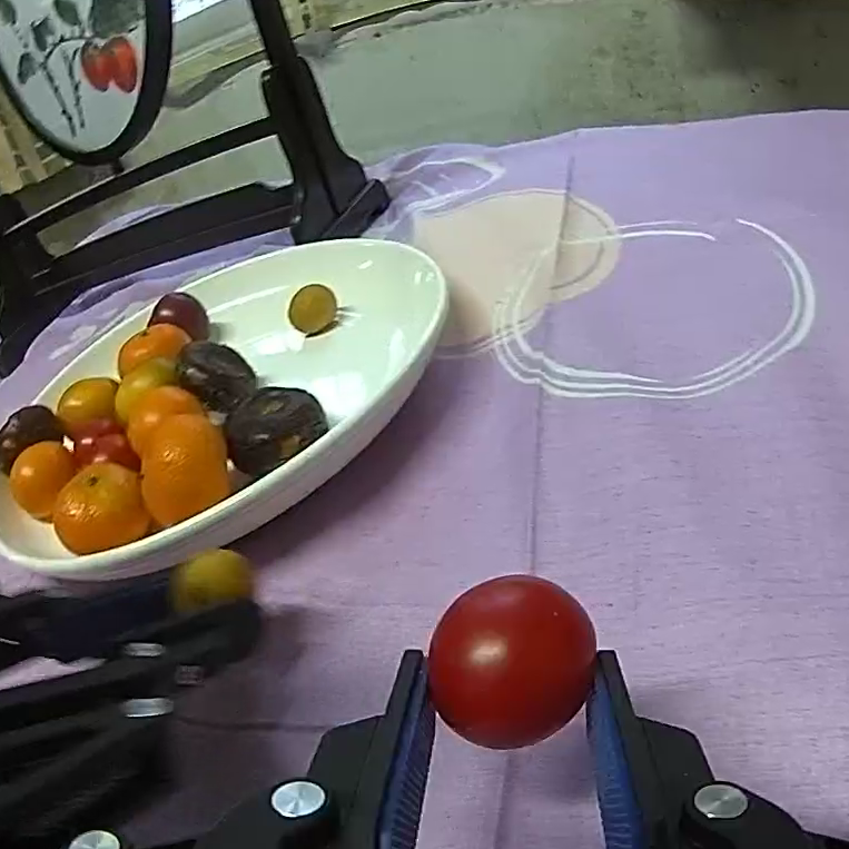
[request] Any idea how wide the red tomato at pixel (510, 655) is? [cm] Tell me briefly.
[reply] About 2.7 centimetres.
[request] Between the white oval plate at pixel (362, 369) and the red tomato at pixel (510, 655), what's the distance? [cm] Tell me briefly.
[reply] 23.3 centimetres
